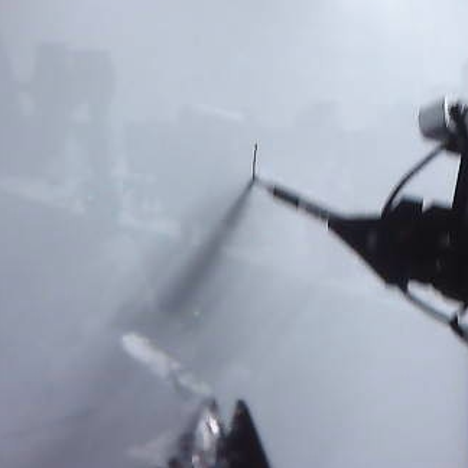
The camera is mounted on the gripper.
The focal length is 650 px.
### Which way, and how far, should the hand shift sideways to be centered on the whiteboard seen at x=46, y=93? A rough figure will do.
16 cm to the left or so.

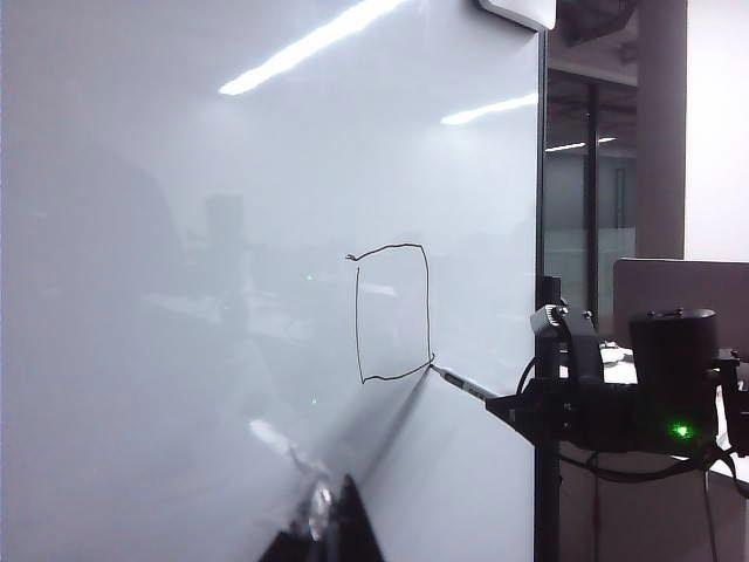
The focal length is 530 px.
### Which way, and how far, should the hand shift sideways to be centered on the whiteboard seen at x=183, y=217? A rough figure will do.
16 cm to the left or so.

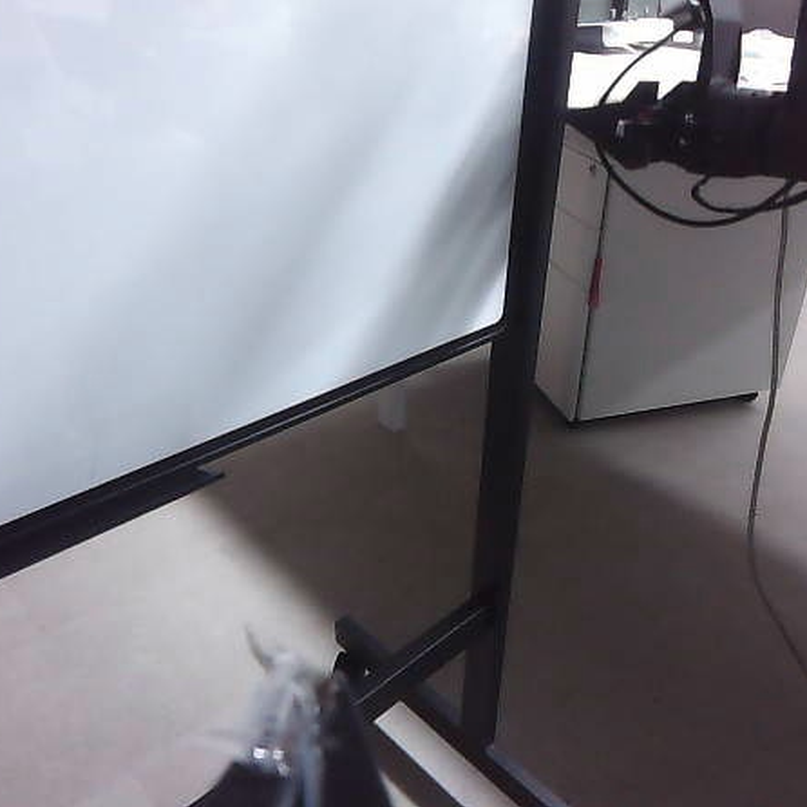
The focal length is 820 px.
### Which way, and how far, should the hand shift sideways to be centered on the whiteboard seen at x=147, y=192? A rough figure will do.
13 cm to the left or so.

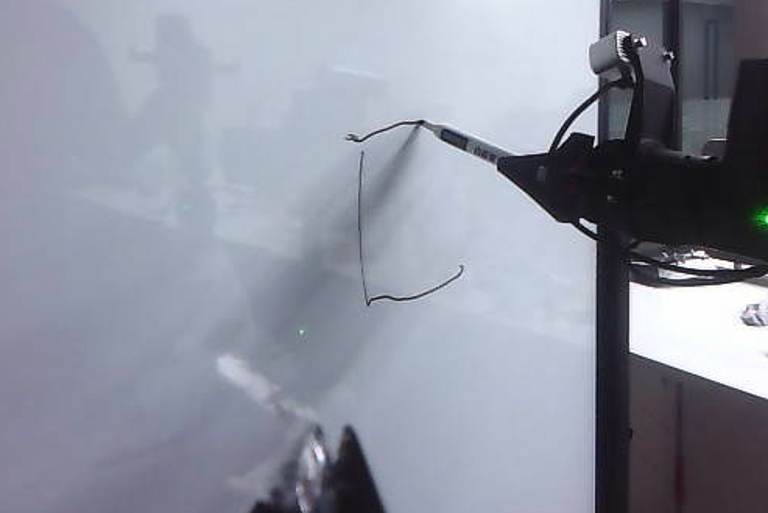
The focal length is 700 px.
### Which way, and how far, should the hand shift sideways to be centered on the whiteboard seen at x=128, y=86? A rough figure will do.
16 cm to the left or so.

